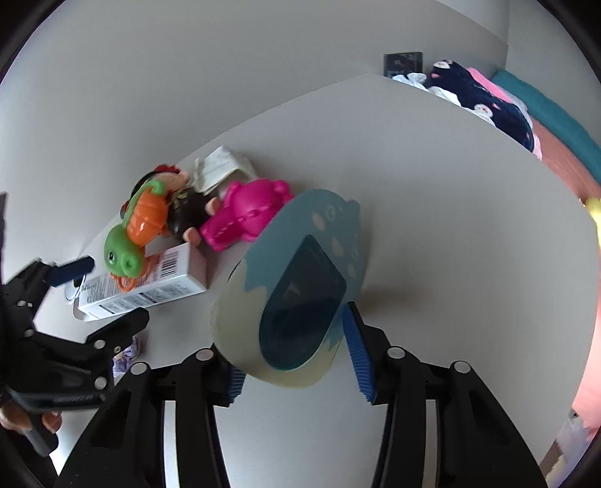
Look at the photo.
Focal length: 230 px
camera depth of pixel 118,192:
20.9 centimetres.
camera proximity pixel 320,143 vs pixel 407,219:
Pixel 407,219.
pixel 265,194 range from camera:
13.9 centimetres.
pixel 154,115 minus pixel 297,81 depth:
-8.2 centimetres.
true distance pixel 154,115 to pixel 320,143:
19.1 centimetres.
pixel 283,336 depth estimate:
8.6 centimetres.
